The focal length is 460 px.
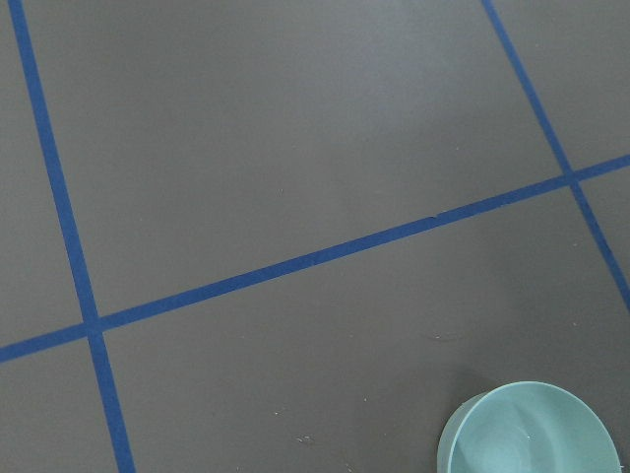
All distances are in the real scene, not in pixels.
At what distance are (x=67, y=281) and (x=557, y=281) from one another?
37.8 cm

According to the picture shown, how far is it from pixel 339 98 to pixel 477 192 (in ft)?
0.463

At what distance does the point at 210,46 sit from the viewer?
378 millimetres

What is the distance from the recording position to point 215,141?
0.360m

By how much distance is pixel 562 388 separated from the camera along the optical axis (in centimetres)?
35.7

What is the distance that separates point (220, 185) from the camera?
0.353 m

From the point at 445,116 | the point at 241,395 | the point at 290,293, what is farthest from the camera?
the point at 445,116

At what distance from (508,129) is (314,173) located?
0.589 ft

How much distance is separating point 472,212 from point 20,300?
1.137 ft

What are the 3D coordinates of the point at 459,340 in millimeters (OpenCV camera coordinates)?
(111, 79, 353)

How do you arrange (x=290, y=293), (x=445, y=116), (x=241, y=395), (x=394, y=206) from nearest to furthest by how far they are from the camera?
(x=241, y=395) < (x=290, y=293) < (x=394, y=206) < (x=445, y=116)

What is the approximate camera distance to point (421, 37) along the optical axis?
410 millimetres

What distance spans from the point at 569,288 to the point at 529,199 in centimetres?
8.0

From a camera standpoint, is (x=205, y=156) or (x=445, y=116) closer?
(x=205, y=156)

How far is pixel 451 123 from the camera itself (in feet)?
1.294

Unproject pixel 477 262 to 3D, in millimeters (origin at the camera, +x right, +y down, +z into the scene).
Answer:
(132, 20, 370)

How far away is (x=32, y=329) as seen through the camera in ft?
1.023

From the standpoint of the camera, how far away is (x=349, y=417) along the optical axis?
1.080 feet

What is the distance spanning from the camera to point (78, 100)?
352mm

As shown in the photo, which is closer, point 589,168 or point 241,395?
point 241,395

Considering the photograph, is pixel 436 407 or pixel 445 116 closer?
pixel 436 407

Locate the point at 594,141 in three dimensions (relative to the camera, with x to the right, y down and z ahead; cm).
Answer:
(25.3, -8.8, 41.2)

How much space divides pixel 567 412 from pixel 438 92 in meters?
0.276
